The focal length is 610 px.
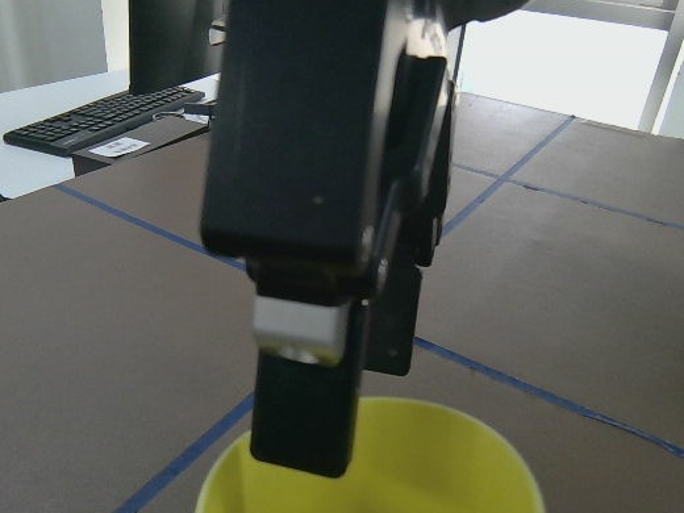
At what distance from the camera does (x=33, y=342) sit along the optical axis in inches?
18.05

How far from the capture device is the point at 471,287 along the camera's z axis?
1.918ft

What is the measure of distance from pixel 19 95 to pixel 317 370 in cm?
131.6

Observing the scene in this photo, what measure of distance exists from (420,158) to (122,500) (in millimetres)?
303

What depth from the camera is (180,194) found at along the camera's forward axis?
2.307ft

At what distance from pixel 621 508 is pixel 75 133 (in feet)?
3.19

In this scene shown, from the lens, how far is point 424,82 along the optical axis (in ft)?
0.46

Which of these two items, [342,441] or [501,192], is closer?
[342,441]

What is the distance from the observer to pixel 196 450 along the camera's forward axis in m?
0.38

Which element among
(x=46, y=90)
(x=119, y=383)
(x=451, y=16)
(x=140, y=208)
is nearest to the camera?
(x=451, y=16)

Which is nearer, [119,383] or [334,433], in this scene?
[334,433]

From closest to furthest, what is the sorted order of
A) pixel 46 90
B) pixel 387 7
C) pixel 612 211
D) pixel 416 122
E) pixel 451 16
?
pixel 387 7
pixel 416 122
pixel 451 16
pixel 612 211
pixel 46 90

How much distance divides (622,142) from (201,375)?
33.62 inches

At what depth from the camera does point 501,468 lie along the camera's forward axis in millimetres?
137

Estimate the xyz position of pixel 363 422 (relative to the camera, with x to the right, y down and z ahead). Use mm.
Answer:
(5, 41, 150)

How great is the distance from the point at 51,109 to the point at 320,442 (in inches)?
47.37

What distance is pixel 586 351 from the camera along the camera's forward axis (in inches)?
20.22

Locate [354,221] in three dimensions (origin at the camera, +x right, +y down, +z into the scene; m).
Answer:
(0.002, -0.007, 0.115)

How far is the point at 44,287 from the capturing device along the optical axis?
52.0 centimetres

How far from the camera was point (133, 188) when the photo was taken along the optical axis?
0.71 metres

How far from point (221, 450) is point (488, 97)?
0.98 m

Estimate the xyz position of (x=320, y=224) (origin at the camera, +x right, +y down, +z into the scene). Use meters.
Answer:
(-0.004, -0.006, 0.115)

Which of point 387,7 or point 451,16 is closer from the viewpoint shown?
point 387,7
